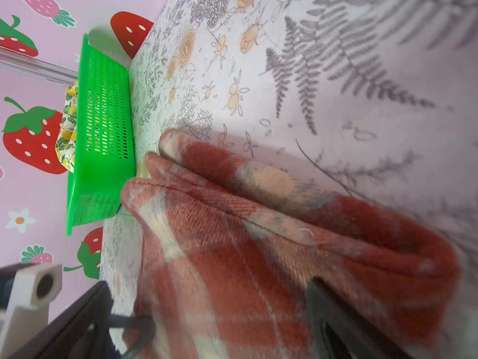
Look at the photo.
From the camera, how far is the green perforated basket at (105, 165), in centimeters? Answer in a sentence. Along the camera's viewing axis, the green perforated basket at (105, 165) is 33.9 cm out.
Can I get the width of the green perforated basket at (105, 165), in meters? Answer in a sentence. The width across the green perforated basket at (105, 165) works out to 0.099 m.
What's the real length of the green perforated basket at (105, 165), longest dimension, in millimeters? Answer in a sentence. The maximum extent of the green perforated basket at (105, 165) is roughly 338 mm.
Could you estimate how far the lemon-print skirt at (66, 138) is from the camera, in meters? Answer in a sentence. From the lens, the lemon-print skirt at (66, 138) is about 0.497 m away.
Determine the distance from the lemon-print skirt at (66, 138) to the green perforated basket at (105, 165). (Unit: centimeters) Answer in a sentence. The segment joining the lemon-print skirt at (66, 138) and the green perforated basket at (105, 165) has a length of 24.6 cm.
